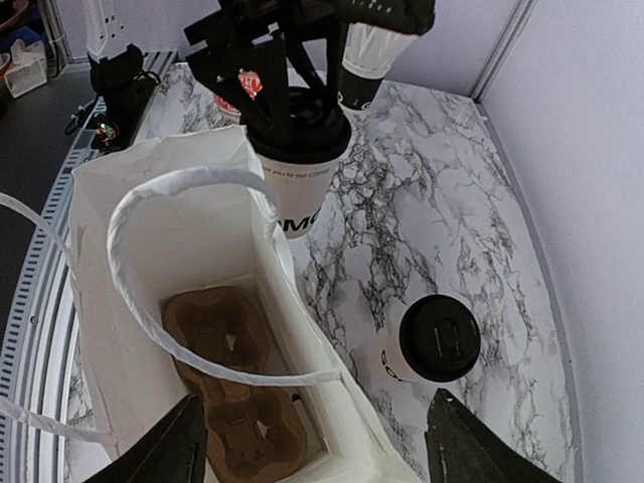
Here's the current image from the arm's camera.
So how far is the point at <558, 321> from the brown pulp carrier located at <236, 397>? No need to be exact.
The distance is about 510 mm.

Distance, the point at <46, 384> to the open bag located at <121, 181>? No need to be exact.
330 mm

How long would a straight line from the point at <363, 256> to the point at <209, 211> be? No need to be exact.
Best guess: 266 mm.

